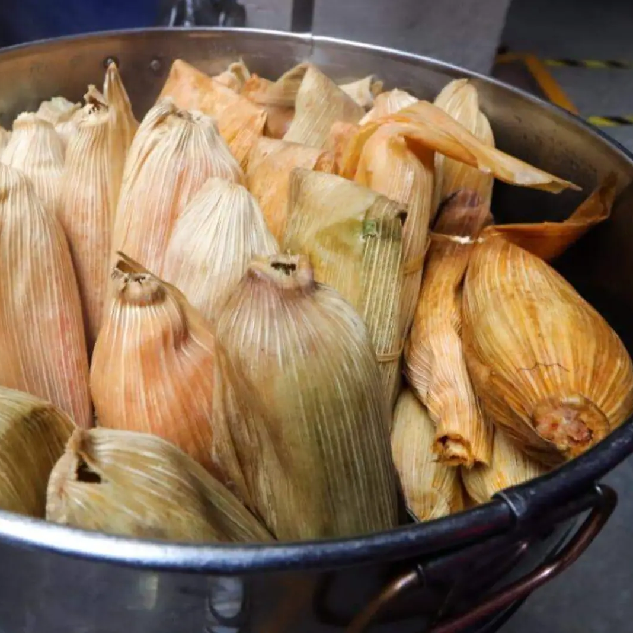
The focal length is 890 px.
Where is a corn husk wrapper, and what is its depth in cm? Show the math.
Location: (300, 406)
Endpoints: (262, 258), (334, 535)
Apparent size = √((334 − 262)² + (535 − 258)²) = 286 px
Real size ≈ 13.4 cm
Depth = focal length × real size / apparent size = 890 × 13.4 / 286 = 41.7 cm
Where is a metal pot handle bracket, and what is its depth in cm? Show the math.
Location: (505, 594)
Endpoints: (345, 632), (613, 510)
Apparent size = √((613 − 345)² + (632 − 510)²) = 294 px
Real size ≈ 12.6 cm
Depth = focal length × real size / apparent size = 890 × 12.6 / 294 = 38.1 cm
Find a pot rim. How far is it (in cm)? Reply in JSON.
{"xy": [215, 554], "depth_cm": 32.2}
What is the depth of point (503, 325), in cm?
48.1
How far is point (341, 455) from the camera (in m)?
0.419
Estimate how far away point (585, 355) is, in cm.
45.1
